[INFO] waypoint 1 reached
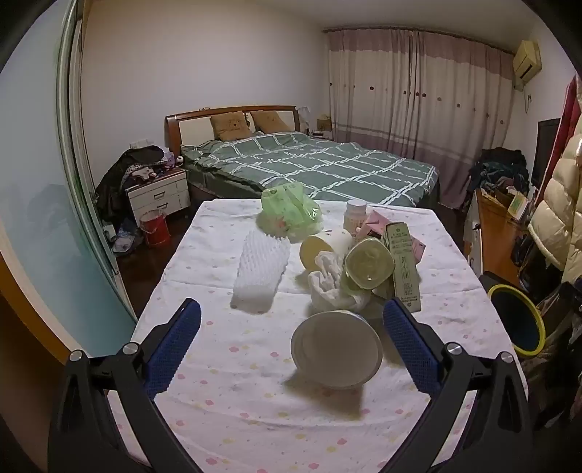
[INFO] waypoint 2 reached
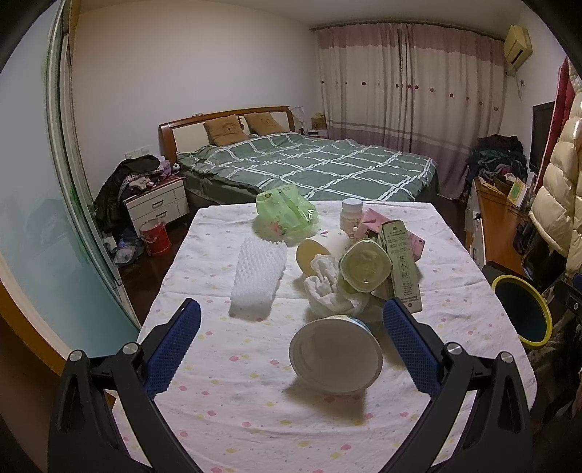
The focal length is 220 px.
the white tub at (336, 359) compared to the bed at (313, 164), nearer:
the white tub
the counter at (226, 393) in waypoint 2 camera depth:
0.7 feet
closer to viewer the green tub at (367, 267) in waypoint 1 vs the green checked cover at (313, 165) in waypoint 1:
the green tub
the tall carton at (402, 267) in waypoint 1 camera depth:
0.8 feet
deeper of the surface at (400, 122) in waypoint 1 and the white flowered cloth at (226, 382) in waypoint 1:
the surface at (400, 122) in waypoint 1
